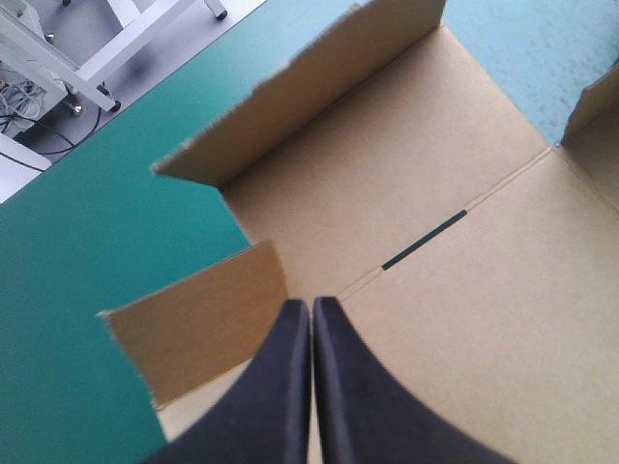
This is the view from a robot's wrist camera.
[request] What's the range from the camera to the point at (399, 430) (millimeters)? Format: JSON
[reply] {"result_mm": 65}
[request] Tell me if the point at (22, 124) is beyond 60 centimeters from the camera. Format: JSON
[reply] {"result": true}
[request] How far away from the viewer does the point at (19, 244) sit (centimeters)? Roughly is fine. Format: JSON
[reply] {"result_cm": 51}
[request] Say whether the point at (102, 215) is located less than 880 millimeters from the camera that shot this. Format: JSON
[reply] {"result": true}
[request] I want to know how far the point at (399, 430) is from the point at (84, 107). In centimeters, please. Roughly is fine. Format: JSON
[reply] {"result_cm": 182}
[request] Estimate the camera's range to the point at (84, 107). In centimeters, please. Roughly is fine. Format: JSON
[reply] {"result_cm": 167}
